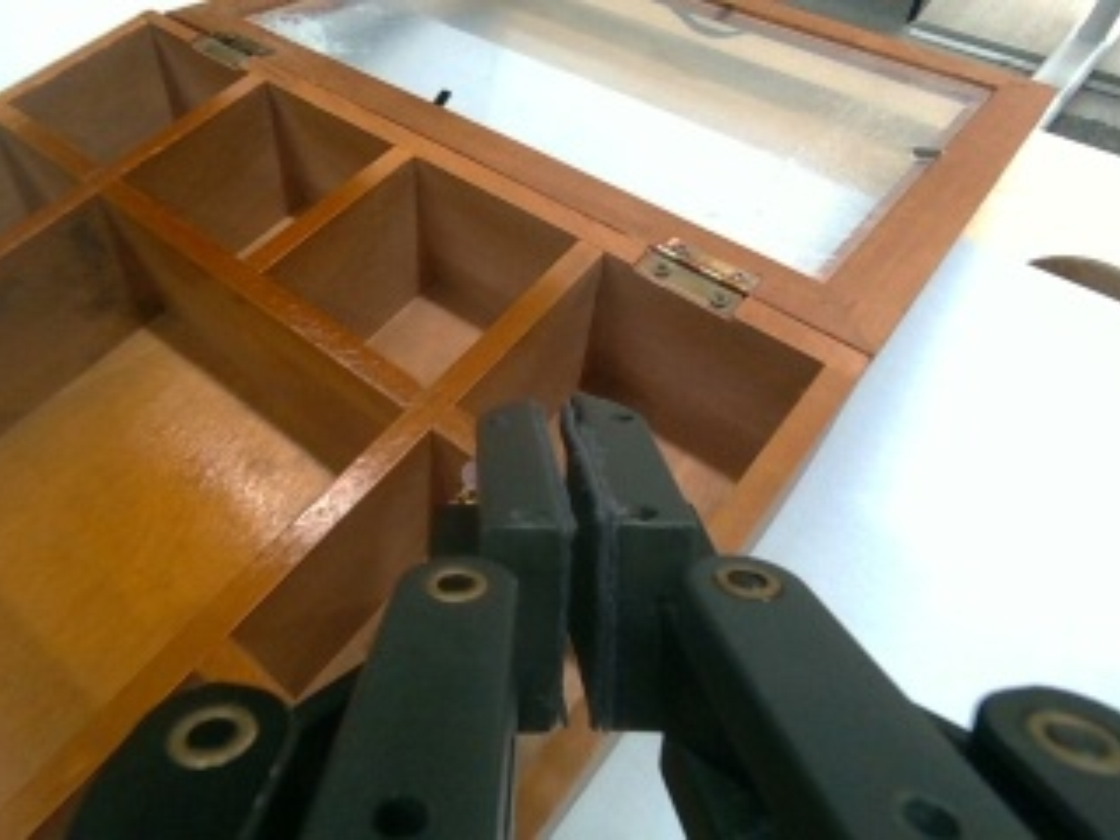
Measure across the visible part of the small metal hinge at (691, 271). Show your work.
Physical size ≈ 2.5 cm
Edges: (649, 250), (743, 297)
Size in pixels = √((743 - 649)² + (297 - 250)²) = 105 px
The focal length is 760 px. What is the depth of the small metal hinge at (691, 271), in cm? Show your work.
Depth = focal length × physical size / size in pixels = 760 × 2.5 / 105 = 18.1 cm
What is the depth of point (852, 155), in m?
0.271
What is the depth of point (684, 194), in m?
0.266
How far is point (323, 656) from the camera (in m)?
0.175
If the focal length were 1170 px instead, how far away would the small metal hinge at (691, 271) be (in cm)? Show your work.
Depth = focal length × physical size / size in pixels = 1170 × 2.5 / 105 = 27.9 cm
